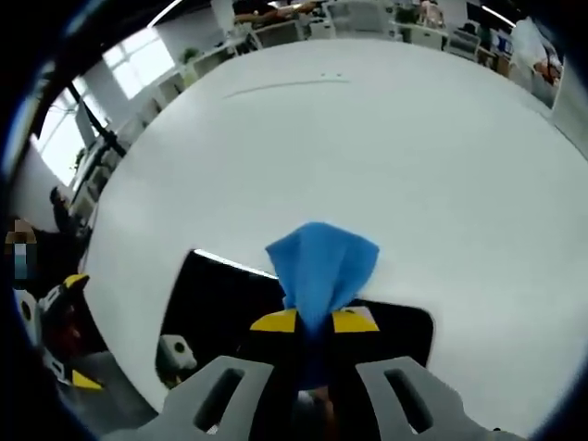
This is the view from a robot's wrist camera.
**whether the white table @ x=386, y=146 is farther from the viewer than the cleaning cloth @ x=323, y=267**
yes

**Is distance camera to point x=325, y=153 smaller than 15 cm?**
no

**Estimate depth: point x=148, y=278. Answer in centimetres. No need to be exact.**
Approximately 19 cm.

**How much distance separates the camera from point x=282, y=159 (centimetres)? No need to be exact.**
About 22 cm.

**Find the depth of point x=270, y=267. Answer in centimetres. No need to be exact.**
The depth is 16 cm.

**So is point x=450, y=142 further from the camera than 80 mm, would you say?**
yes

